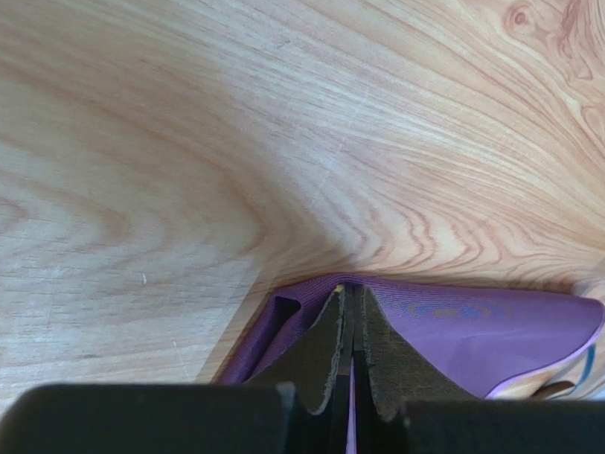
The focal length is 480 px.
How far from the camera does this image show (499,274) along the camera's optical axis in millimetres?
205

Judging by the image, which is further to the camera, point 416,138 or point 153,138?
point 416,138

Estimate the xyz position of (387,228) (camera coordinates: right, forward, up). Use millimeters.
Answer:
(25, 141, -1)

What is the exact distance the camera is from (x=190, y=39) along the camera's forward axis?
80 millimetres

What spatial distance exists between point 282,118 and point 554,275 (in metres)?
0.202

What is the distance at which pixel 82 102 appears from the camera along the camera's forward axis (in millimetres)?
79

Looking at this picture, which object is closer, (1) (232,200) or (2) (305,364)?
(2) (305,364)

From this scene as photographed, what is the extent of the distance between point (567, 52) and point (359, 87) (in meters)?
0.066

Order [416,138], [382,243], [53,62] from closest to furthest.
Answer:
[53,62], [416,138], [382,243]

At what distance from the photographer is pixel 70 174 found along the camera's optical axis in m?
0.087

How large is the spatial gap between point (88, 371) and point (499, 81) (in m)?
0.126

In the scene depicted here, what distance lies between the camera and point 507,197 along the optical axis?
161 mm

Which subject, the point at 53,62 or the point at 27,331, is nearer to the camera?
the point at 53,62

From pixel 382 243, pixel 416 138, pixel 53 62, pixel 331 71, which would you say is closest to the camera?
pixel 53 62

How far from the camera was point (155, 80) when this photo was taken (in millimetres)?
82

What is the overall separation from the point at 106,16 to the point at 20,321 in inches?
2.56

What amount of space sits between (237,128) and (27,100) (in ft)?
0.111

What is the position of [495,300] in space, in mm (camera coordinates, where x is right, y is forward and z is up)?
(87, 208, -33)

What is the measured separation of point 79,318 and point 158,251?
0.92 inches

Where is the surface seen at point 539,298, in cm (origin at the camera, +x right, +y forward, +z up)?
(12.4, 24.0, -3.8)

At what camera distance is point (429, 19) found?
0.097 m

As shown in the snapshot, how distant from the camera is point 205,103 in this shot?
0.291 feet

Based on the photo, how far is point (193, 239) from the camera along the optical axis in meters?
0.109
